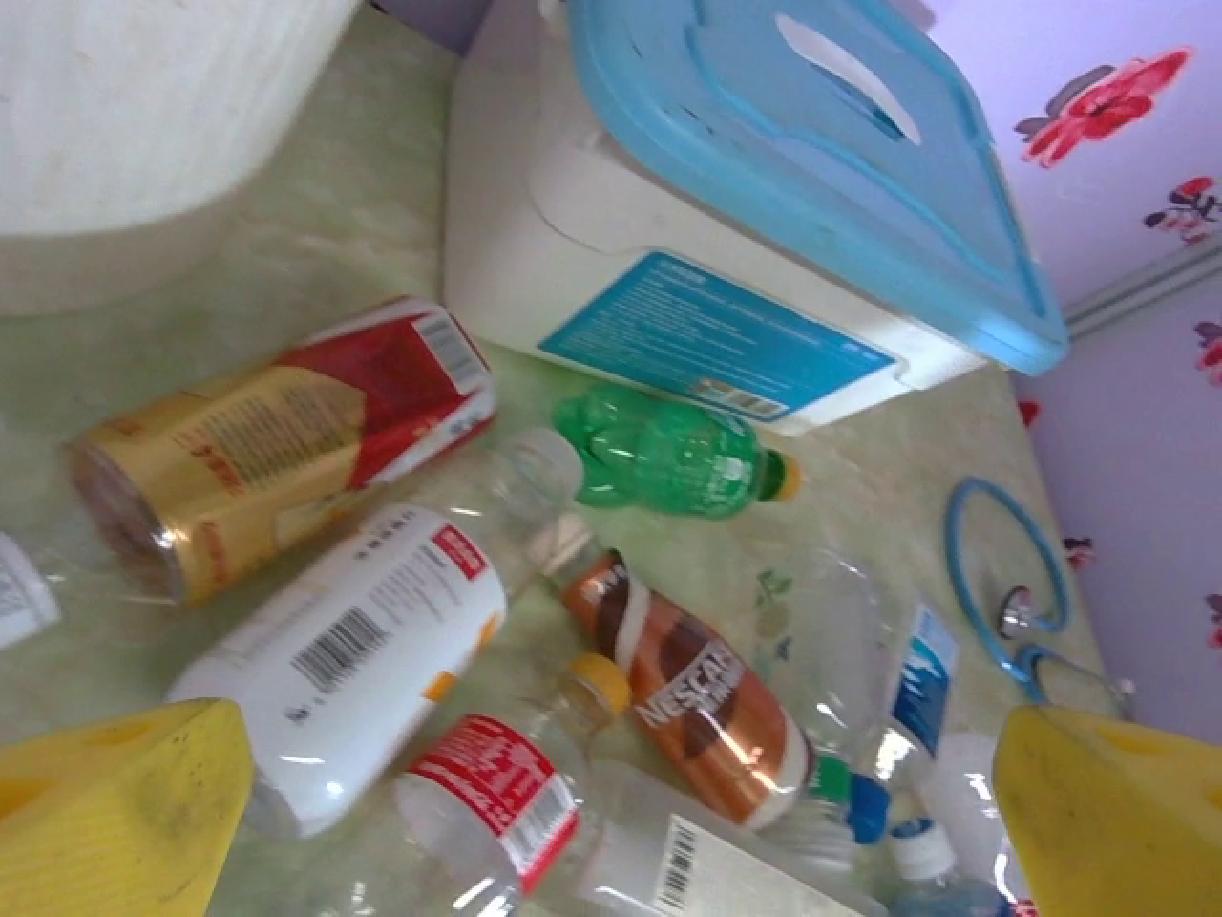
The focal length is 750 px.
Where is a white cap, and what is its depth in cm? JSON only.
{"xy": [919, 841], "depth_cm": 40.8}
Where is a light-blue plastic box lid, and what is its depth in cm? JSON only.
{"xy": [812, 119], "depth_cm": 32.2}
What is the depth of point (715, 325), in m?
0.382
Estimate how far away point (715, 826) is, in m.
0.301
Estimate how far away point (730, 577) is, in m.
0.447
